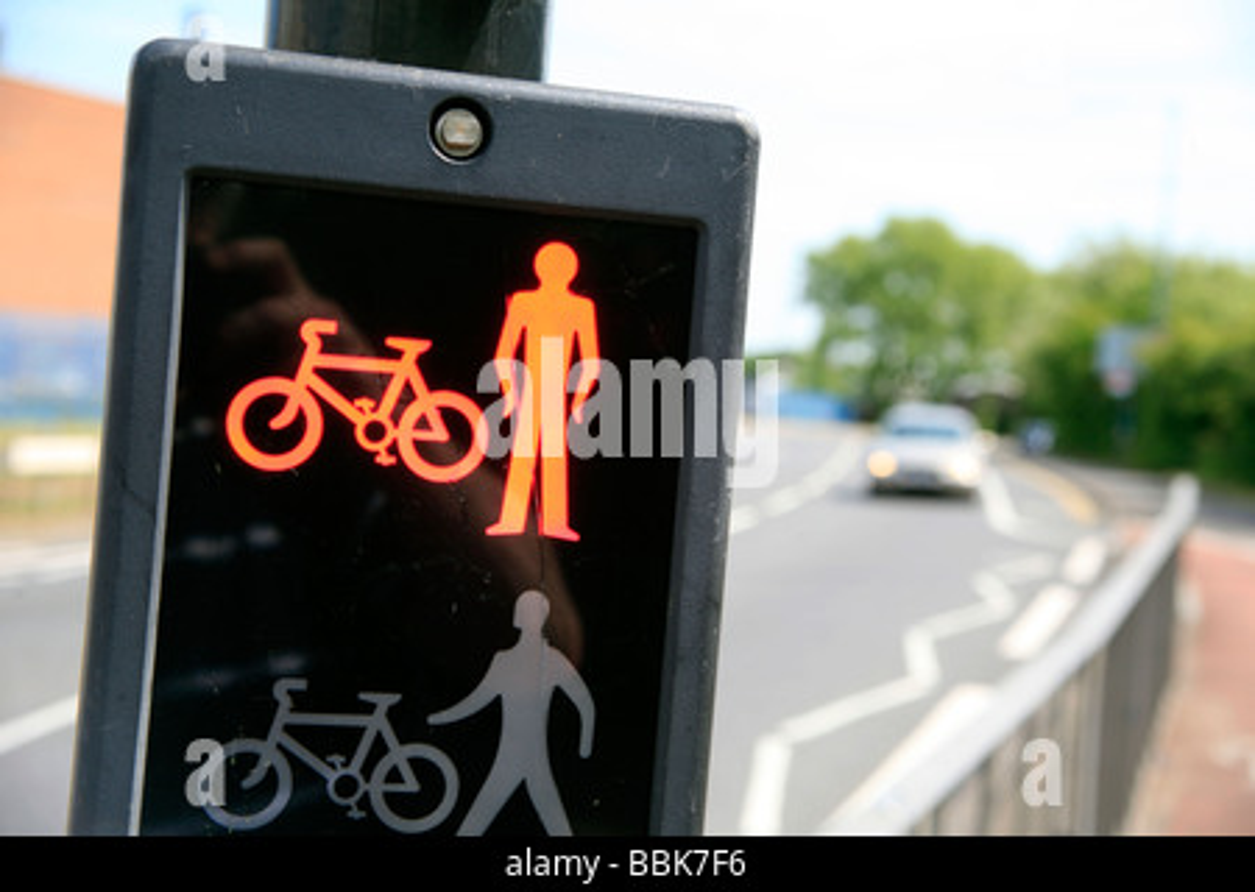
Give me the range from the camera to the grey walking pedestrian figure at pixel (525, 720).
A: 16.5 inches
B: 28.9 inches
B
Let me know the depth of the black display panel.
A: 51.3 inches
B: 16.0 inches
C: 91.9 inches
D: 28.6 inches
D
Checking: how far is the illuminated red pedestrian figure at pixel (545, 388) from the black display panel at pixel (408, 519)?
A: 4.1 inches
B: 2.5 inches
B
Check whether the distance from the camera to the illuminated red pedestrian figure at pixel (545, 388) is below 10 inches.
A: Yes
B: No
B
